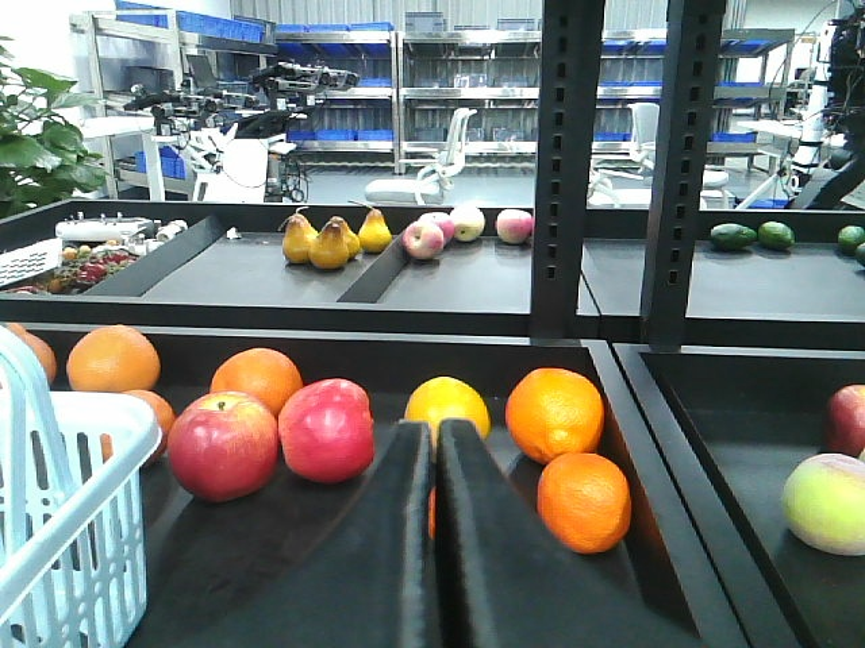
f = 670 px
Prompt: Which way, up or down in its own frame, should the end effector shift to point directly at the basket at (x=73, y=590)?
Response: Down

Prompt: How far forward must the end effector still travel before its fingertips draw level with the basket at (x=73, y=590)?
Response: 18.5 cm

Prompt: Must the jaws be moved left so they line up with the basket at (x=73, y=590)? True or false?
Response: True

